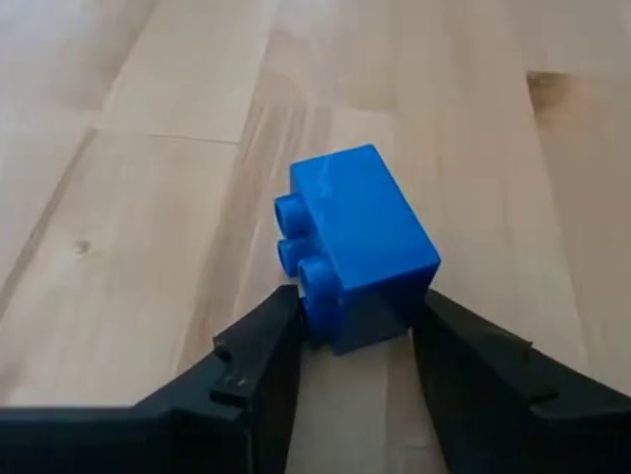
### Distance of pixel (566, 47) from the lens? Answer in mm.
Around 178 mm

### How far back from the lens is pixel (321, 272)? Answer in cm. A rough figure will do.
Around 9 cm

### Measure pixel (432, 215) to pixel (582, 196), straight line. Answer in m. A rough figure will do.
Around 0.05 m

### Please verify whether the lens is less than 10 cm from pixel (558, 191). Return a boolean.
False

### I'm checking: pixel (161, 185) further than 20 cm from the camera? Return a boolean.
False

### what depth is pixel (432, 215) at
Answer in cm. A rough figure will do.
Around 13 cm

